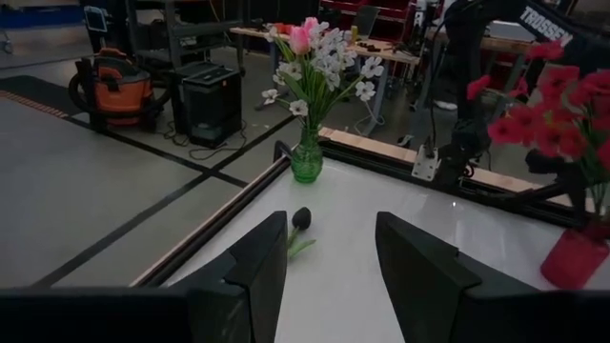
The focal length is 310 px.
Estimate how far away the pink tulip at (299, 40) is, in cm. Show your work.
Real size ≈ 4.4 cm
Endpoints: (299, 27), (299, 54)
Apparent size = 54 − 27 = 27 px
Distance = focal length × real size / apparent size = 310 × 4.4 / 27 = 50.5 cm
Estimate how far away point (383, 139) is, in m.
2.929
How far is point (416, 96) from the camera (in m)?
3.679
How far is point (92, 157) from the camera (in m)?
2.281
